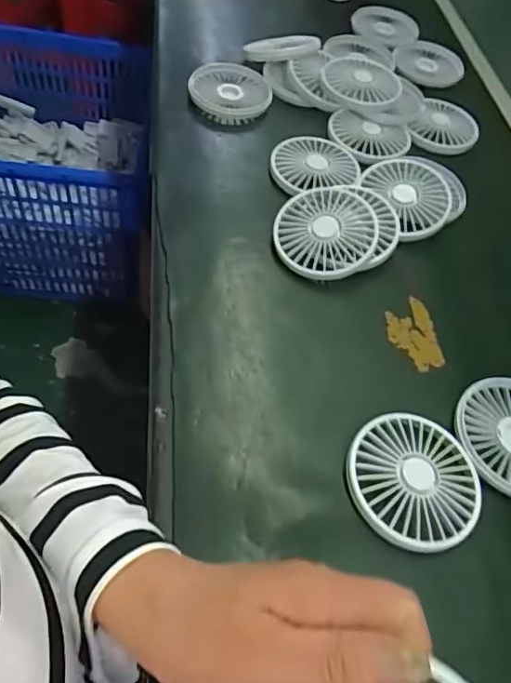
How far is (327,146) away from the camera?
1.769ft

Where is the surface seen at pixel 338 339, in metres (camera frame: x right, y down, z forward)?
(0.066, -0.002, 0.428)

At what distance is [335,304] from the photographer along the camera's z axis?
44.5 cm

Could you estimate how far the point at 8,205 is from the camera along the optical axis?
1.031 metres

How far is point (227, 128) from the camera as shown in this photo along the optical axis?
0.567m

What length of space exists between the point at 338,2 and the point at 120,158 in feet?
2.293

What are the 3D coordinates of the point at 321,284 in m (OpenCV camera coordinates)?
(0.056, -0.048, 0.450)

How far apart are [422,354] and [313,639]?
0.887ft

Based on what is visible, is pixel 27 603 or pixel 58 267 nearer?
pixel 27 603

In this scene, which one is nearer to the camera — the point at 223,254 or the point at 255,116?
the point at 223,254

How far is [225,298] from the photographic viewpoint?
0.435m

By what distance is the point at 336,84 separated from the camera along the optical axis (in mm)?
559

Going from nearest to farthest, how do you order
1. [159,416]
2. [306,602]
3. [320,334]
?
[306,602]
[159,416]
[320,334]

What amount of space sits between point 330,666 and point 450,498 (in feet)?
0.605

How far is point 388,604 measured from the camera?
215 millimetres

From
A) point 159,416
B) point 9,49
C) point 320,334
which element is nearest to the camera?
point 159,416

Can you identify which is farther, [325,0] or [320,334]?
[325,0]

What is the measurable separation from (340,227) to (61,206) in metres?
0.766

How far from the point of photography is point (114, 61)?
1192 mm

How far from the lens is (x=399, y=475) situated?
35.2cm

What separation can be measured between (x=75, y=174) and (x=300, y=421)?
2.478ft

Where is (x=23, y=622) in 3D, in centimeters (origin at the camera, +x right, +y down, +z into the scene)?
(-9.1, 11.0, 21.5)

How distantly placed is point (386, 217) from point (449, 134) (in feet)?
0.617
